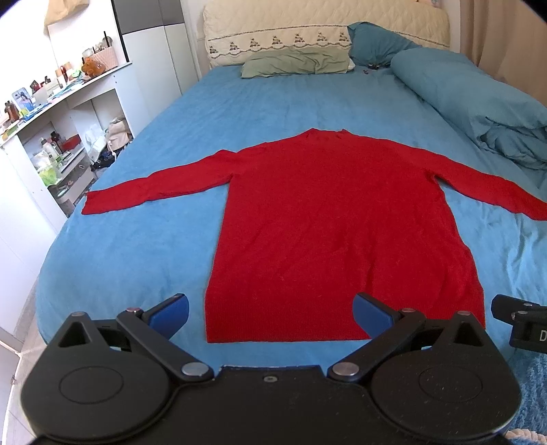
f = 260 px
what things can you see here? bed, red long-sleeved top, pillows, blue bedding, white desk with clutter, black gripper
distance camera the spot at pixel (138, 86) around 1027 millimetres
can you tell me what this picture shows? a bedroom seen from above a bed, with a piece of clothing laid out flat on the bedding and a black gripper at the bottom of the view.
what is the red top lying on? it's lying on the blue sheet on the bed.
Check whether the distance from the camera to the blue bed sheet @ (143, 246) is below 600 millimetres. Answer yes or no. yes
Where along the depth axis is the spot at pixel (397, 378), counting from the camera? around 52 millimetres
